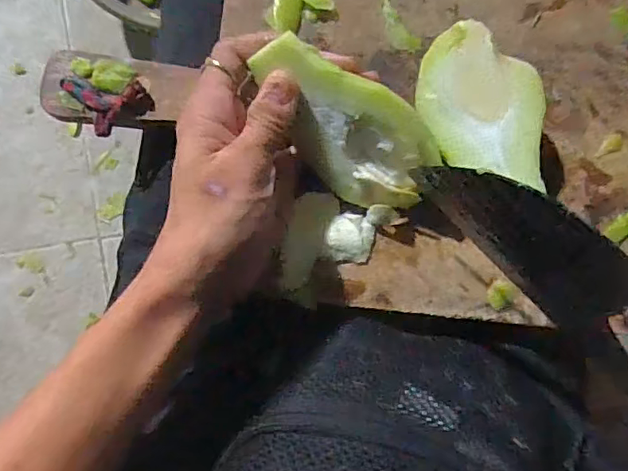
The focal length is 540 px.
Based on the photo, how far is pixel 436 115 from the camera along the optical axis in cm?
31.1

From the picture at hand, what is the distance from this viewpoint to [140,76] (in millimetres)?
328

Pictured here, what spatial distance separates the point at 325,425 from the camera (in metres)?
0.278

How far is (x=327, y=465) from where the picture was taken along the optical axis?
273mm

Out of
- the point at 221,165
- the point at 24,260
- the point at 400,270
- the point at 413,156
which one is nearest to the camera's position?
the point at 221,165

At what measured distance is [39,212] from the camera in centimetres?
83.6

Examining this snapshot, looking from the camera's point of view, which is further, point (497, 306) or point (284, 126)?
point (497, 306)

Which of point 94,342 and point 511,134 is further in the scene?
point 511,134

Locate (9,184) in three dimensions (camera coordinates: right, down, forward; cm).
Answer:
(-45.8, -7.7, 83.0)

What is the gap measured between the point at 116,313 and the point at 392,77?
21.1cm

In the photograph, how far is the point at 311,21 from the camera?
1.096ft

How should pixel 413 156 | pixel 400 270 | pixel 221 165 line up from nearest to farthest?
1. pixel 221 165
2. pixel 413 156
3. pixel 400 270

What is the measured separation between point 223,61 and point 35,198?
2.214 feet

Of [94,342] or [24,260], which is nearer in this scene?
[94,342]

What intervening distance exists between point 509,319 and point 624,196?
0.350 feet

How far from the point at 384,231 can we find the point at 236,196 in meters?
0.107

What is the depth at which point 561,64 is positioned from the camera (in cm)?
33.8

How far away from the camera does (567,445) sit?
317 mm

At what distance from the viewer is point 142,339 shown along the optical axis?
0.255 meters

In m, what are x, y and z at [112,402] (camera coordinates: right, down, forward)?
(-0.093, 0.077, 0.252)

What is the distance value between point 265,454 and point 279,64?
0.644 feet

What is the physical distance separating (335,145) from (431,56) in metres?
0.079

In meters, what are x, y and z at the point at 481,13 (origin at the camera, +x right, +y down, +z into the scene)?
(0.106, -0.141, 0.338)
